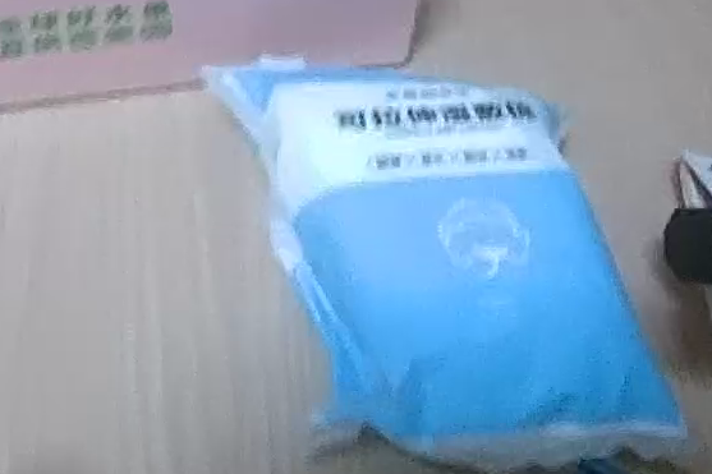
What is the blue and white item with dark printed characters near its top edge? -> It is a soft plastic packet with printed writing on it.
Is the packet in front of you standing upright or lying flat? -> Lying flat
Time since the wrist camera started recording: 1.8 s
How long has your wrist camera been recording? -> 1.8 s
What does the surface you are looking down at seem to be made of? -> It seems to be made of light wood or a wood-look laminate.
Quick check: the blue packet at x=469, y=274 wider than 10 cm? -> No.
